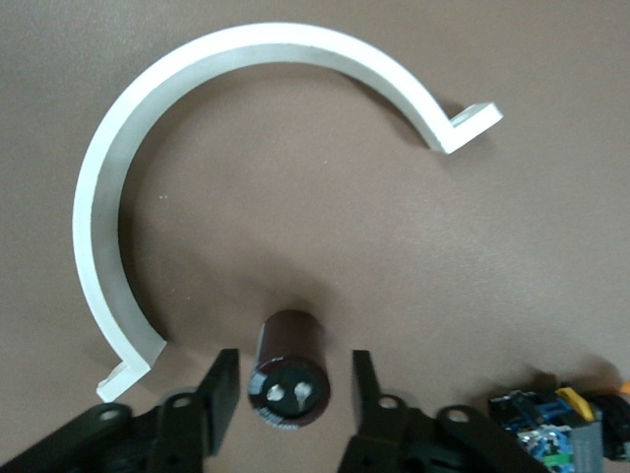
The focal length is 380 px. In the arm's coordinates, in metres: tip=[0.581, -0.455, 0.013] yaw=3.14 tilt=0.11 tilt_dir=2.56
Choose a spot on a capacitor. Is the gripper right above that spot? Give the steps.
Capacitor: pixel (289, 381)
Where the gripper would land: (294, 385)
Offset right in the image ~ -0.002 m
Offset up in the image ~ 0.018 m
Image right, in the arm's axes = (cos(yaw), sin(yaw)) = (cos(3.14), sin(3.14)) = (-1.000, 0.002)
Image up, in the arm's axes = (-sin(yaw), cos(yaw)) = (-0.002, -1.000)
Move = offset right * image right + offset up * image up = -0.002 * (-1.000, 0.002) + 0.018 * (-0.002, -1.000) = (0.002, -0.018) m
Target = tip + move = (0.581, -0.455) + (0.002, -0.018) = (0.583, -0.473) m
Distance to move = sqrt(0.002**2 + (-0.018)**2) = 0.018 m
Lined up (within 0.02 m)? 0.018 < 0.02, so yes
